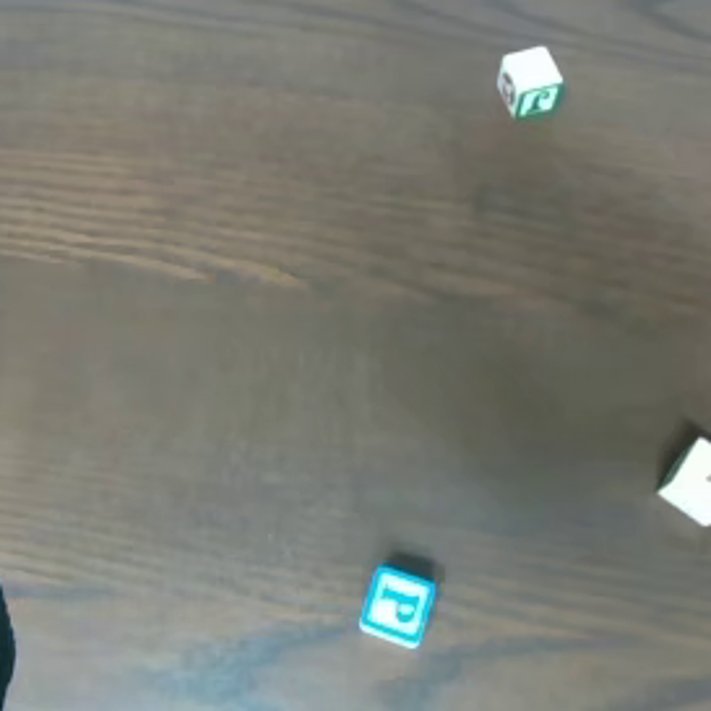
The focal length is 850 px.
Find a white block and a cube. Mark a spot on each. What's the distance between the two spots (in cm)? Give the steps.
White block: at (704, 483), depth ≈ 43.0 cm
Cube: at (529, 79), depth ≈ 53.3 cm
Gap in the image plane ≈ 24.5 cm
Depth gap = 53.3 - 43.0 = 10.3 cm
Straight-line distance = √(gap in the image plane² + depth gap²) = √(24.5² + 10.3²) = 26.6 cm
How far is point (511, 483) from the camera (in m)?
0.457
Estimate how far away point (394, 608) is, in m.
0.402
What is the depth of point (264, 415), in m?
0.472
